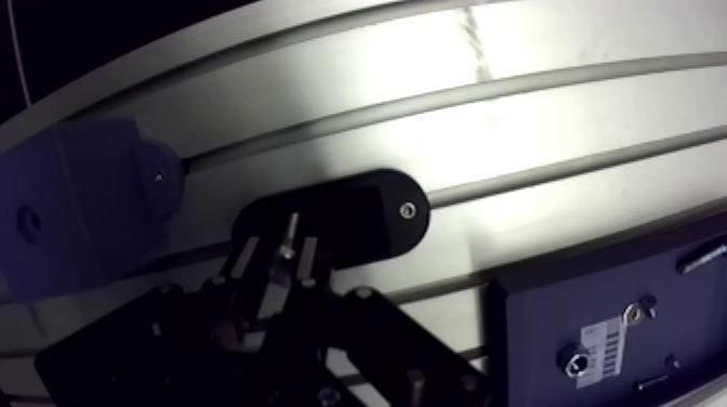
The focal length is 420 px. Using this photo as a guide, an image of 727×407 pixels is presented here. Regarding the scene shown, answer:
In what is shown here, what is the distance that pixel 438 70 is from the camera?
19.6cm

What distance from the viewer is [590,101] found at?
19.7 centimetres

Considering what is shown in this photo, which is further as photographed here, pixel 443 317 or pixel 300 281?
pixel 443 317

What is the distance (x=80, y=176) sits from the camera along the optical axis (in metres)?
0.15

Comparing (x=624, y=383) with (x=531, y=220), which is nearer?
(x=531, y=220)

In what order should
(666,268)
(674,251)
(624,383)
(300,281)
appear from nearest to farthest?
(300,281) → (674,251) → (666,268) → (624,383)

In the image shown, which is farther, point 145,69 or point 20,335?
point 20,335

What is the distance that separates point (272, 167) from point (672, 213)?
0.813ft

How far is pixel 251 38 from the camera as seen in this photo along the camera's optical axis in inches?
7.65

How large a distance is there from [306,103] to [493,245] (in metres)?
0.12

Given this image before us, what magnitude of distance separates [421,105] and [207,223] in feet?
0.43

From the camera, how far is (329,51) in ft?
0.64

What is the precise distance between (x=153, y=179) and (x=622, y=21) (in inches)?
11.00

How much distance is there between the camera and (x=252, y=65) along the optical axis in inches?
7.81

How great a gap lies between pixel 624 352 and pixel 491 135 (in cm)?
17.7

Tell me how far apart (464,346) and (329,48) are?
7.25 inches

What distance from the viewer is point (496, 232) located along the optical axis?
0.22m

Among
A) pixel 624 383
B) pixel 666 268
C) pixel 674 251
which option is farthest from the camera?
pixel 624 383

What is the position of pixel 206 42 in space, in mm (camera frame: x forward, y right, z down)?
(195, -81, -91)

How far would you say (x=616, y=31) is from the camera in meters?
0.18

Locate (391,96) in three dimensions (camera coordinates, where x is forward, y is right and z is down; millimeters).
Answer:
(200, 16, -59)

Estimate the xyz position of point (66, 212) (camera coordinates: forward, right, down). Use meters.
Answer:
(0.147, -0.127, -0.001)

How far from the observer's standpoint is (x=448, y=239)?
0.22m
